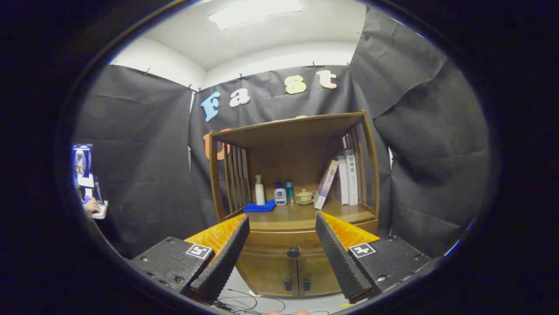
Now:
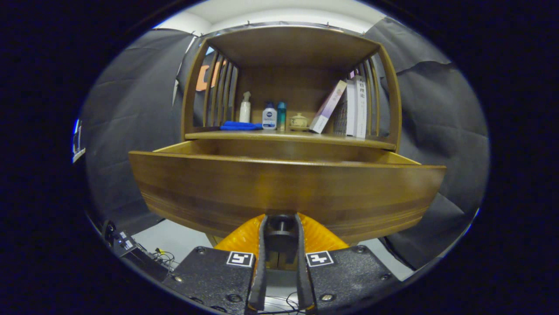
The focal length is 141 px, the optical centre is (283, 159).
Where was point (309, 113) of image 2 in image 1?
[312, 185]
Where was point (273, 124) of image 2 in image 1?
[284, 201]
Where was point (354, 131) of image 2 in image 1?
[348, 201]
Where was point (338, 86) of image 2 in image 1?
[331, 166]
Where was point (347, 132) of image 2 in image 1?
[343, 202]
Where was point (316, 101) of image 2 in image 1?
[317, 172]
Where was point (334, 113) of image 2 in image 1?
[333, 181]
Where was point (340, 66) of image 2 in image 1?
[332, 136]
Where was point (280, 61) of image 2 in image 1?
[280, 142]
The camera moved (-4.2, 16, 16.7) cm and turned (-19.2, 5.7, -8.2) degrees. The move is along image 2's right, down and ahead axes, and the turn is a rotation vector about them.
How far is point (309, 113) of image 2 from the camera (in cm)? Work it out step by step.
Same point in image 1: (312, 185)
Lens distortion: too large to triangulate
Depth: about 59.1 cm
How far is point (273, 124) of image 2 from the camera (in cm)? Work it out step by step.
Same point in image 1: (284, 201)
Lens distortion: too large to triangulate
Depth: about 57.2 cm
